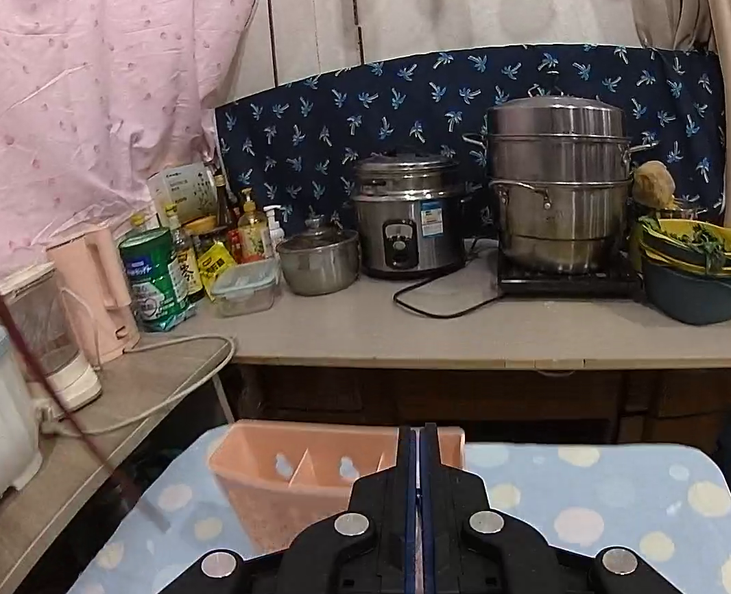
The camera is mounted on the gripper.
Range to the spotted blue cloth at (622, 526) (meters)? Roughly is fine. Leave out the unit. -> 0.30
Give me the range from the camera to the counter at (485, 341). (Unit: meters) Roughly is fine. Leave out the unit. -> 0.63
Does the rice cooker at (409, 217) appear closer to the camera than point (70, 361) in this picture? Reply YES or NO. -> NO
i need the depth for point (414, 23)
(Unit: meters) Roughly is fine. Leave out the unit. -> 1.04
Report the depth value at point (376, 580). (Unit: meters) Roughly is fine. Leave out the unit. -> 0.06
Estimate, in the real 3D scene, the distance from the spotted blue cloth at (622, 526) to the counter at (485, 341). (Unit: meters) Roughly is fine. Leave out the unit. -> 0.37
What's the as-the-crow-flies distance from point (269, 274) to the rice cooker at (409, 217) (meters)? Roughly is fine. Leave out the unit. -> 0.32
How far away does point (439, 592) sit from the point where this was shot (meters)? Roughly is fine. Leave out the unit. -> 0.06
